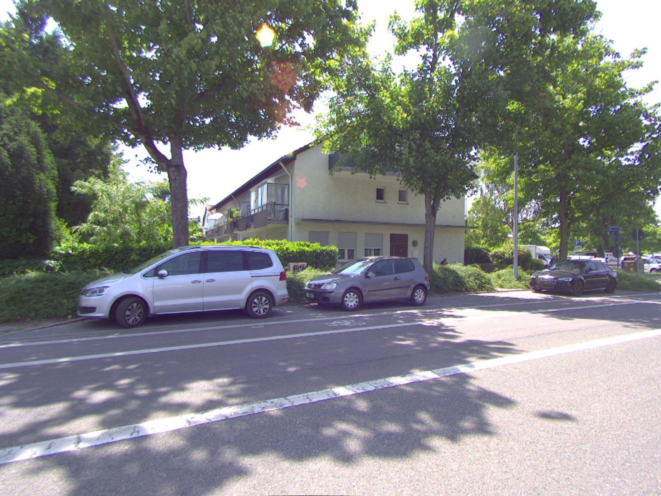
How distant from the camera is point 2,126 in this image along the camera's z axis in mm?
12202

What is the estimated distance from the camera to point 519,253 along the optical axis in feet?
85.3

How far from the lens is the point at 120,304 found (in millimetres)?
8099

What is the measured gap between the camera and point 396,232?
1006 inches

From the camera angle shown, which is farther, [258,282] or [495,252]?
[495,252]

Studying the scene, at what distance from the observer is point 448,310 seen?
11.1 metres

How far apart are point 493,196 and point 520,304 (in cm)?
2071

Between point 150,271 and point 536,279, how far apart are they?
1581 cm

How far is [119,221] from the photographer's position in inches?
571

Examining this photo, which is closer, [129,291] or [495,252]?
[129,291]

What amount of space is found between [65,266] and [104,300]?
6.49m

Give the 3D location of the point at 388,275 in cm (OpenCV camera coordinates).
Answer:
(169, 77, 1211)

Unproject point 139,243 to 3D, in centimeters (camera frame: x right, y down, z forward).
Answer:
(-690, -15, 1442)

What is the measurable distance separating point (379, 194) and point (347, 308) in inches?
775

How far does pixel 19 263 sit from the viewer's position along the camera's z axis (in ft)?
40.2

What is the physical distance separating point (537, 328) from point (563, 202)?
17.2 meters

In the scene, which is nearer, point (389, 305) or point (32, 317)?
point (32, 317)

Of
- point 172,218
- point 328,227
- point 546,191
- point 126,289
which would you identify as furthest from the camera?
point 546,191

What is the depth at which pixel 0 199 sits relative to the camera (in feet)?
38.9

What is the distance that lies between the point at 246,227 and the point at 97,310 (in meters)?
22.5

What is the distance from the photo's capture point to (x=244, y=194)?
34.0 meters

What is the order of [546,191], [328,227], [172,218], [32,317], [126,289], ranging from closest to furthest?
[126,289] → [32,317] → [172,218] → [328,227] → [546,191]

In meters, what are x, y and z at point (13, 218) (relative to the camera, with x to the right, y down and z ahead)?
(-9.86, -0.90, 12.21)
